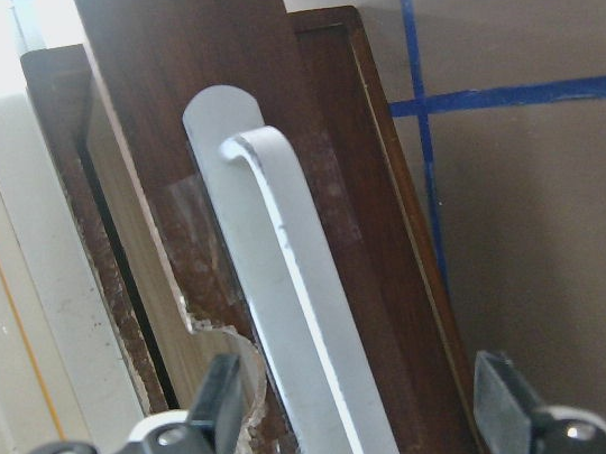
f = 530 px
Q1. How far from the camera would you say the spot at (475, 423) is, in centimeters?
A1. approx. 34.8 centimeters

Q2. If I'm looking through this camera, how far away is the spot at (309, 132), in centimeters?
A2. approx. 20.6 centimeters

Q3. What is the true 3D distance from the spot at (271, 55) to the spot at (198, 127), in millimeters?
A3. approx. 42 millimeters

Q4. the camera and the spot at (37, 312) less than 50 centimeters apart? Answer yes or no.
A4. yes

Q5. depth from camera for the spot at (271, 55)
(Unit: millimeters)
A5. approx. 203 millimeters

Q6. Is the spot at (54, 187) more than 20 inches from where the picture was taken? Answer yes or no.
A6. no

